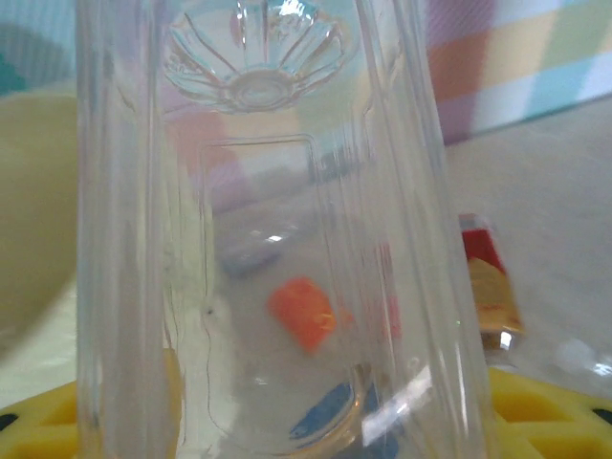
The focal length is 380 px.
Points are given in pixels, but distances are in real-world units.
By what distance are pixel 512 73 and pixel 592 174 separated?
176 millimetres

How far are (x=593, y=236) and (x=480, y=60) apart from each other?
0.264m

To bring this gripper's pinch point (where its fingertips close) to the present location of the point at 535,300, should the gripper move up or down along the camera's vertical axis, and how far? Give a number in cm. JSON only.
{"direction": "down", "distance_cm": 4.4}

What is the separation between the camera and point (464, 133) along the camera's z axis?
1.911ft

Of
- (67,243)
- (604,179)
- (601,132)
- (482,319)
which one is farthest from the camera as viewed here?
(601,132)

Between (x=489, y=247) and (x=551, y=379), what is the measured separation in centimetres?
14.2

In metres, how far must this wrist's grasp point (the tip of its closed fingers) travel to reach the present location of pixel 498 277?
0.346

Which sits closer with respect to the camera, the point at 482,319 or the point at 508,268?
the point at 482,319

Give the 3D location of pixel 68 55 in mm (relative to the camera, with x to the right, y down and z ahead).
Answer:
(-235, -177, 377)

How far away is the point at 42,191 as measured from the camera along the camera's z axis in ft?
1.123

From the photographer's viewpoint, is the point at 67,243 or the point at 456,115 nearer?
the point at 67,243

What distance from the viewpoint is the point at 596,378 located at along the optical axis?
364 millimetres

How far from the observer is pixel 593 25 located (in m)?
0.491

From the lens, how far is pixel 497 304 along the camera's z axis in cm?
36.1

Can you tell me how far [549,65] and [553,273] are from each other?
11.87 inches

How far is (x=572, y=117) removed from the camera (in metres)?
0.571

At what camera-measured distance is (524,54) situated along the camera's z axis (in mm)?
499

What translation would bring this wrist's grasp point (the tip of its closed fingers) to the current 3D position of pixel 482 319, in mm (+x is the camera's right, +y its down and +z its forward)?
(174, 50, 265)

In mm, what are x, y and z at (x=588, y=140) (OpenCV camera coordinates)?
(418, -132, 539)

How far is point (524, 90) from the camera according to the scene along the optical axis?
54.6 centimetres

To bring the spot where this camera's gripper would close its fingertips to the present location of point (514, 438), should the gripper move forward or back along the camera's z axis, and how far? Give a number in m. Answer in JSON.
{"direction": "back", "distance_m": 0.038}

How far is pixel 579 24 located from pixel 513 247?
307mm

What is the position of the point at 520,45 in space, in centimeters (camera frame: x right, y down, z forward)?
(29.0, -24.4, 48.9)

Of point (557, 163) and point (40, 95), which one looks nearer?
point (40, 95)

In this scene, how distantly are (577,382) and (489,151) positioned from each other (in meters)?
0.333

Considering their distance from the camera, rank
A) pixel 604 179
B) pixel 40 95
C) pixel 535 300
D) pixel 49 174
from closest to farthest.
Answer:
pixel 40 95, pixel 49 174, pixel 535 300, pixel 604 179

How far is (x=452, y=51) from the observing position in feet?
1.549
